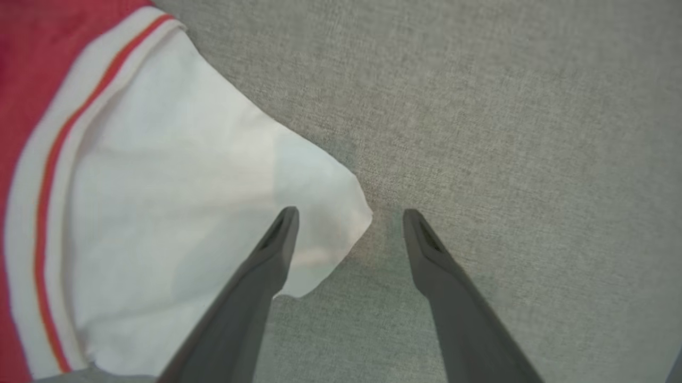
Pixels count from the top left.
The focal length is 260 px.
[INFO] camera-to-spot at 145,305 distance: 11.8 cm
[INFO] depth to the spot at 200,46: 11.3 cm
[INFO] depth at the spot at 56,228: 10.7 cm
[INFO] the spot at 458,212 depth estimate: 12.8 cm
[INFO] estimated 3D distance, the spot at 565,13 to the spot at 458,212: 11.7 cm
